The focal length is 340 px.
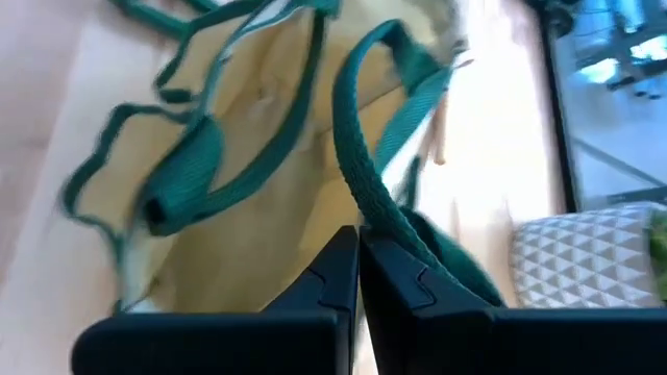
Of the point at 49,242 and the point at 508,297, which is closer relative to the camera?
the point at 49,242

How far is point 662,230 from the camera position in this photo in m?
0.30

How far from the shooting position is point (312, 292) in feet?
0.21

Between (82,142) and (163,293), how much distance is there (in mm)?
104

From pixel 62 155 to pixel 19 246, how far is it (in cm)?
5.4

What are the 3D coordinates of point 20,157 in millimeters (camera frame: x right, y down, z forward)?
(-173, -15, 186)

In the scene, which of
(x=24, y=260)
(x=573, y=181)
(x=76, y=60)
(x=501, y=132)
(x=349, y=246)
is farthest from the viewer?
(x=573, y=181)

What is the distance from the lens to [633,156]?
2766 millimetres

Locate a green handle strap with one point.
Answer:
(360, 156)

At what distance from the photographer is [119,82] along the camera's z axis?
0.725 ft

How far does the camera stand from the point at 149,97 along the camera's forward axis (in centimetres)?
22.8

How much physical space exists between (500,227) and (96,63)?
41.9 centimetres

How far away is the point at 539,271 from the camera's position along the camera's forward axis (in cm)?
36.0

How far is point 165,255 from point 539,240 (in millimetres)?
373

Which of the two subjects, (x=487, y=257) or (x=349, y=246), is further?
(x=487, y=257)

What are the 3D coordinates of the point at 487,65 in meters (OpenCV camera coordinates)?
(0.215, -0.165, 0.466)

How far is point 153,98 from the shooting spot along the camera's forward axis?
0.753 feet

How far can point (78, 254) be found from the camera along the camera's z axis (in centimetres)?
19.0
